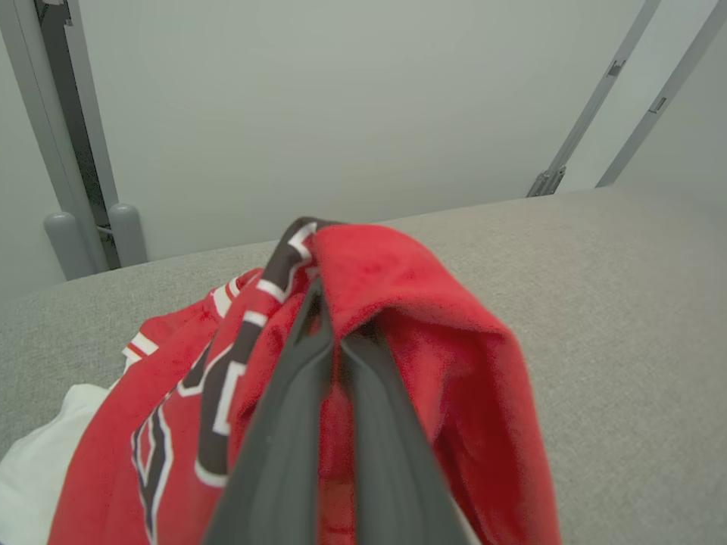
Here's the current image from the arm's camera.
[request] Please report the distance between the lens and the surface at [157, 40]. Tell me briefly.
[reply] The range from the camera to the surface at [157, 40] is 387 millimeters.
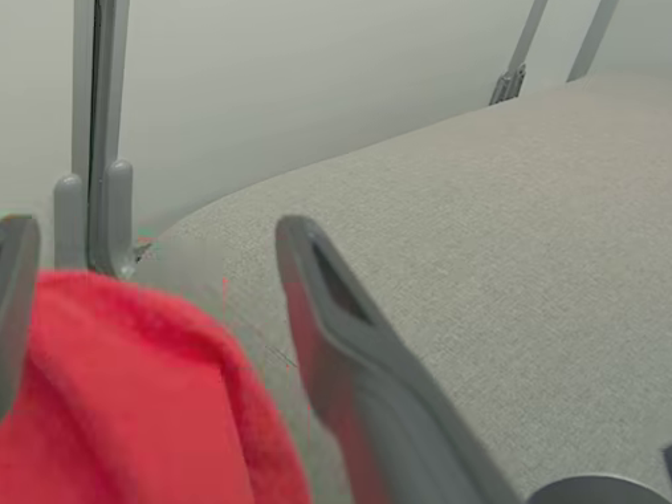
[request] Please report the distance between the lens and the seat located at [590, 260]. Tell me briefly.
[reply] The range from the camera to the seat located at [590, 260] is 580 millimeters.
